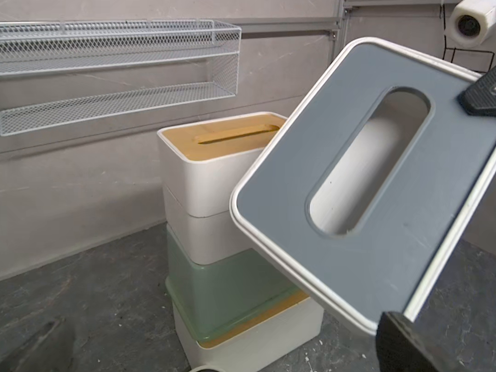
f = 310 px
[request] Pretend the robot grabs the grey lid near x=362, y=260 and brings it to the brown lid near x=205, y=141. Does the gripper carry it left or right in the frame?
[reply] Left
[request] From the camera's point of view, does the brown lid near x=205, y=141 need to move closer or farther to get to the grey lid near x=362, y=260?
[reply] Closer
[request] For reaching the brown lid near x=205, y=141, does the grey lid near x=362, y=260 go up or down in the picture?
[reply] Up
